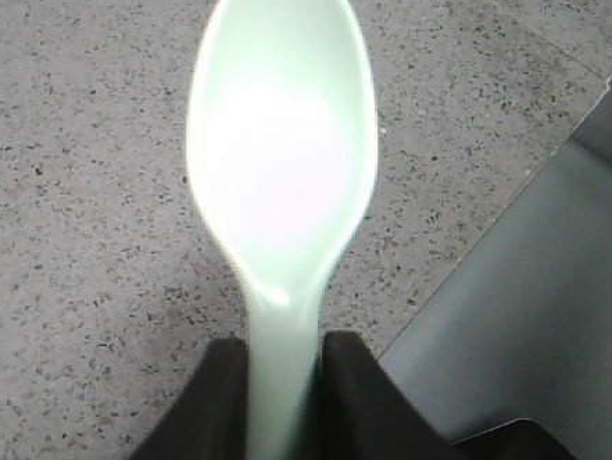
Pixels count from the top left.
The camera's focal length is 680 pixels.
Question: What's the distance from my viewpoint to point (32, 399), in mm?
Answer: 255 millimetres

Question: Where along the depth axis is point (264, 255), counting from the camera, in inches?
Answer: 4.6 inches

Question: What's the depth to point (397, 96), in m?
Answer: 0.336 metres

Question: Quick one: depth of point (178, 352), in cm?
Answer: 26.9 centimetres

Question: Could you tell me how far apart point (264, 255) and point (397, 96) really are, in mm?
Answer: 235 millimetres

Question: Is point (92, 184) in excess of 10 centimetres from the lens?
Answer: yes

